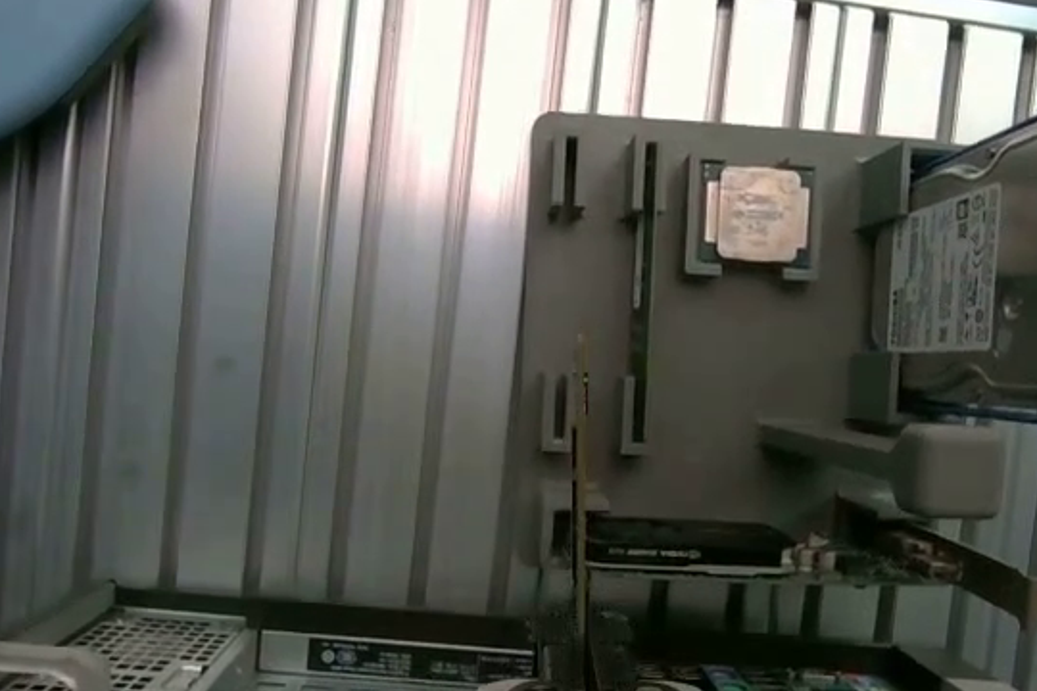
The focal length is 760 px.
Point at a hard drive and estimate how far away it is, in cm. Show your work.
Pixel: (1014, 273)
Opposite edges: (1014, 127), (1014, 407)
Span in pixels = 407 - 127 = 280 px
True span ≈ 10.3 cm
Distance = focal length * true span / span in pixels = 760 * 10.3 / 280 = 28.0 cm
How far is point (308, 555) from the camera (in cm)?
35.9
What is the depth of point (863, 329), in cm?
36.6
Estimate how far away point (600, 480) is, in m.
0.357
